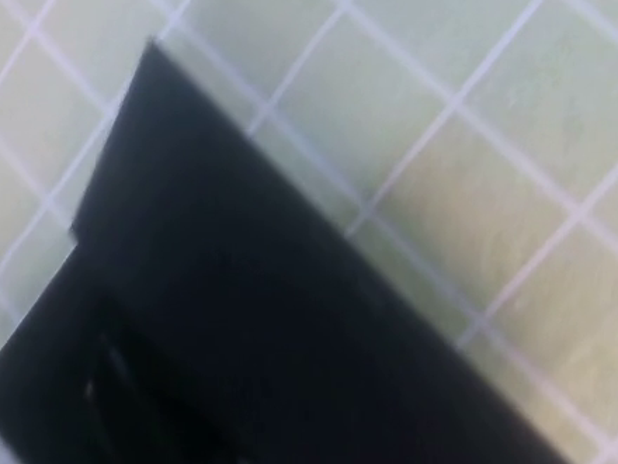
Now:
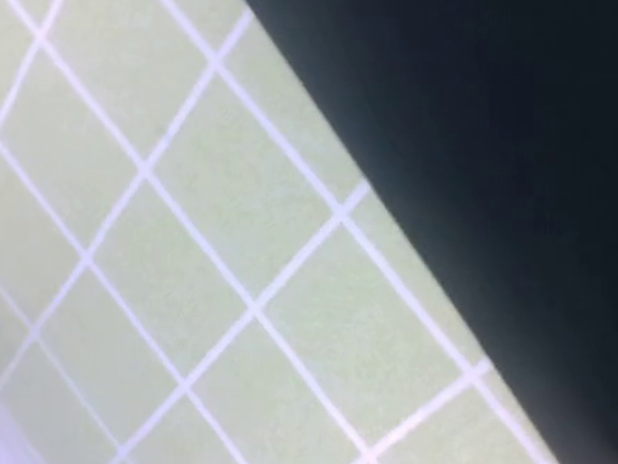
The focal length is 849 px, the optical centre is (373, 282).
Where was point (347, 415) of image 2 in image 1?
out of view
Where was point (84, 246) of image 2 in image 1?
out of view
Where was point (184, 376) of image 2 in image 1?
out of view
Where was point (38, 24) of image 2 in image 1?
out of view
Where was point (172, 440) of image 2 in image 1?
out of view
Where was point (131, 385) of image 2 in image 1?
out of view
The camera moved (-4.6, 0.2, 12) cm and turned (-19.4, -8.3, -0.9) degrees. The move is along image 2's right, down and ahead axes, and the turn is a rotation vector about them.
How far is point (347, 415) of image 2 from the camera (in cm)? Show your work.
Same point in image 1: out of view, so can't triangulate
Depth ≈ 20.9 cm
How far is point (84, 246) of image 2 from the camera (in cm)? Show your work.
Same point in image 1: out of view, so can't triangulate
Depth ≈ 24.4 cm
